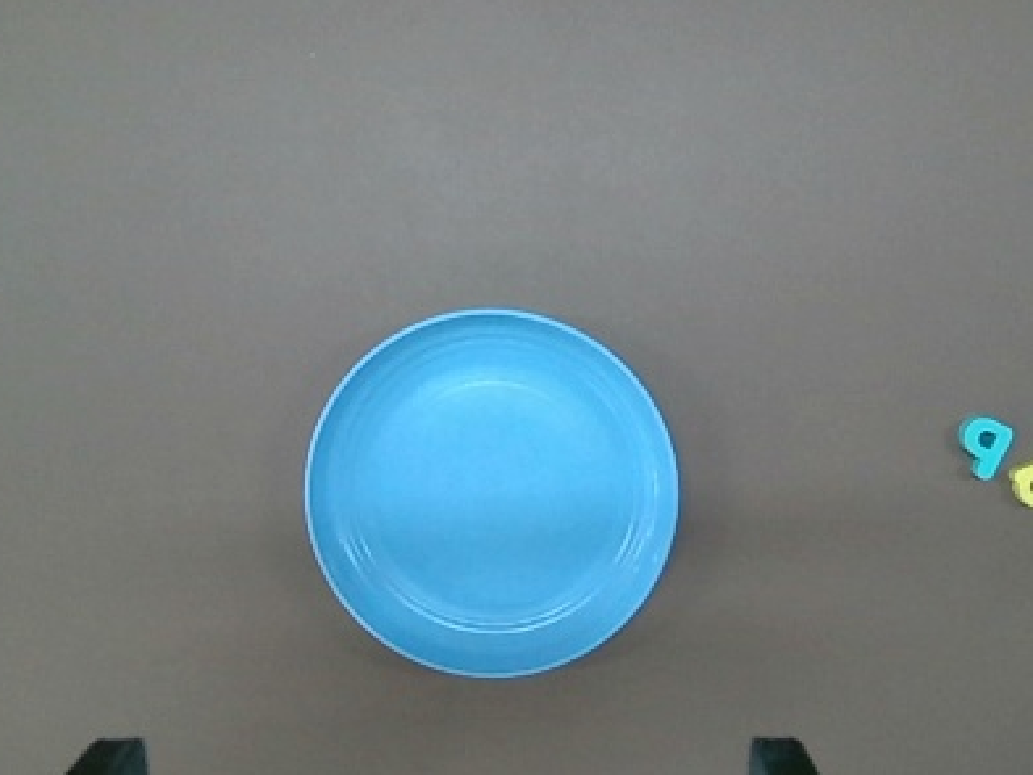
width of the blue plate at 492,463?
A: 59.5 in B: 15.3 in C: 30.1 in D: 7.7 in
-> D
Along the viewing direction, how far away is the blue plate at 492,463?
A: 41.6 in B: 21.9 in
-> B
